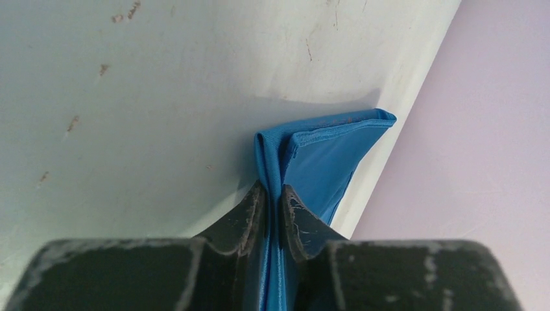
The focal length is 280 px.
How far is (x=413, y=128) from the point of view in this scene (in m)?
0.634

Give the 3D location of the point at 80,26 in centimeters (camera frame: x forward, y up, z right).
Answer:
(6.1, 2.9, -4.3)

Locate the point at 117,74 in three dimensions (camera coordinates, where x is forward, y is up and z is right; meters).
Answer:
(0.071, 0.021, -0.041)

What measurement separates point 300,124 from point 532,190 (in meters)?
0.619

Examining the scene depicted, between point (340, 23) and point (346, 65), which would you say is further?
point (346, 65)

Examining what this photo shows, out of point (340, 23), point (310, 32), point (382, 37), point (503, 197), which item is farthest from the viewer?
point (503, 197)

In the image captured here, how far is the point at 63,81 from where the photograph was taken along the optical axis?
0.204 feet

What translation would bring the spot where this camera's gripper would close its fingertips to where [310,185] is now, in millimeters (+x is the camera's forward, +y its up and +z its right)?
(74, -5, 29)

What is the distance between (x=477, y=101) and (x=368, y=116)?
0.441 meters

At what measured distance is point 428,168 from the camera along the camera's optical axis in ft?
2.071

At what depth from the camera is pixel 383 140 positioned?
18.80 inches

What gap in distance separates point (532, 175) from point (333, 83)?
0.582 m

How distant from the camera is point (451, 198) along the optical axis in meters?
0.615

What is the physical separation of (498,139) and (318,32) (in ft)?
1.947

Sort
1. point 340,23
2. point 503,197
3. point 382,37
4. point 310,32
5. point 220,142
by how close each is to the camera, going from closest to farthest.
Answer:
1. point 220,142
2. point 310,32
3. point 340,23
4. point 382,37
5. point 503,197

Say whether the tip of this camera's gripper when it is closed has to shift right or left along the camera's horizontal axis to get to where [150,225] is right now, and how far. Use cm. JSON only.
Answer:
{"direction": "left", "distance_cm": 4.6}

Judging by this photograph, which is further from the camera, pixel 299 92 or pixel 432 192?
pixel 432 192

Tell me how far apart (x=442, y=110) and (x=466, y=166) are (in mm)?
130

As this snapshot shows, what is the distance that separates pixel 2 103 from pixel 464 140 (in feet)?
2.294

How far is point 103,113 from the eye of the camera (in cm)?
7.2

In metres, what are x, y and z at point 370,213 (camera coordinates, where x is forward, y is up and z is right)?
(0.718, -0.147, 0.242)

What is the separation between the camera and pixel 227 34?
0.096 m

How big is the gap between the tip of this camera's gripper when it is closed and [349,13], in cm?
11.4

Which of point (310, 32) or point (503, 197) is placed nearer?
point (310, 32)

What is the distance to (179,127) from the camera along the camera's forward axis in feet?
0.314

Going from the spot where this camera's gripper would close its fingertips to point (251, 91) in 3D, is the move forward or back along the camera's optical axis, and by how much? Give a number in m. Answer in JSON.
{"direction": "back", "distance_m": 0.029}

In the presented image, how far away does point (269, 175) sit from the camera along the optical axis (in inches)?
5.39
